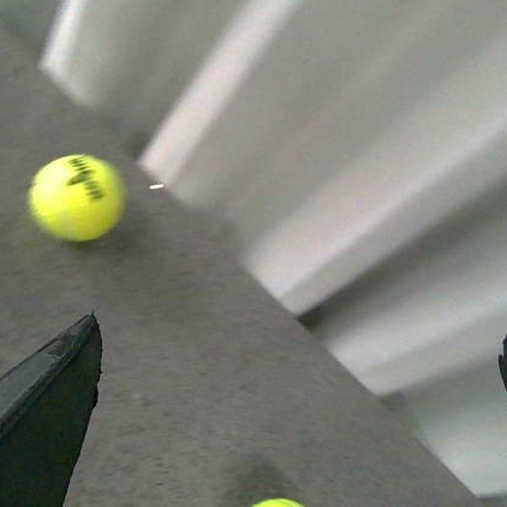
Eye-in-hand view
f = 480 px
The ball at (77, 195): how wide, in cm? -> The real-world width of the ball at (77, 195) is close to 7.1 centimetres.
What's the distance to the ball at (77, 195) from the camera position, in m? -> From where the picture was taken, the ball at (77, 195) is about 0.361 metres away.
